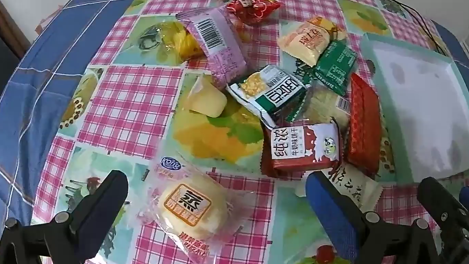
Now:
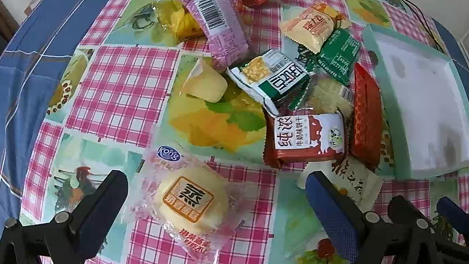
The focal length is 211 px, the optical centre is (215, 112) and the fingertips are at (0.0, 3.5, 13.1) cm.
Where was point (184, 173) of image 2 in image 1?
[185, 181]
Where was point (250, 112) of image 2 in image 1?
[249, 125]
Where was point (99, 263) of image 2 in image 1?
out of view
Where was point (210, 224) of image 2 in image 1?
[208, 229]
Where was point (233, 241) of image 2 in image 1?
[233, 247]
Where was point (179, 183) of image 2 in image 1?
[179, 189]
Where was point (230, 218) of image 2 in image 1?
[228, 224]
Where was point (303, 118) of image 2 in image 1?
[298, 129]
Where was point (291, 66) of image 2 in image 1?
[287, 79]
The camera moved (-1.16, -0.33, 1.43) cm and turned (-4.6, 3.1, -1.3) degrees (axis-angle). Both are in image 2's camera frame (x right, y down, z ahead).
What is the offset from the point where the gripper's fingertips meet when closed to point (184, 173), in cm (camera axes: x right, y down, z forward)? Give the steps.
Same point in image 1: (185, 181)
Lens distortion: too large to triangulate
Depth by eye ≈ 14.6 cm
Right of the camera ≈ -2.2 cm
Down from the camera ≈ 4.4 cm
Offset = (right, down, depth) - fingertips = (-2.2, 4.4, 14.6) - (0.0, 3.5, 13.1) = (-2.2, 0.9, 1.5) cm
Is that point where the fingertips would close? maybe
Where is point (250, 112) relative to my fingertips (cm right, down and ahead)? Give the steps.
Same point in image 1: (249, 125)
Lens distortion: small
With the camera's turn undone = (249, 125) rotated by (4.6, -3.1, 1.3) degrees = (237, 109)
Shift in x = 237 - 250 = -13 px
Pixels from centre = 237 - 215 = 22 px
Depth = (focal length · move right - pixels from centre · move ahead) / shift = (211 · (-1.16) - 22 · 1.43) / (-13) = (-244.76 - 31.46) / (-13) = -276.22 / (-13) = 21.2 cm
Right of the camera = (x - centre x) · depth / focal length = (250 - 215) · 21.2 / 211 = 3.5 cm
Down from the camera = (y - centre y) · depth / focal length = (112 - 112) · 21.2 / 211 = 0.0 cm
Offset = (right, down, depth) - fingertips = (3.5, 0.0, 21.2) - (0.0, 3.5, 13.1) = (3.5, -3.5, 8.1) cm
Is that point where the fingertips would close? no
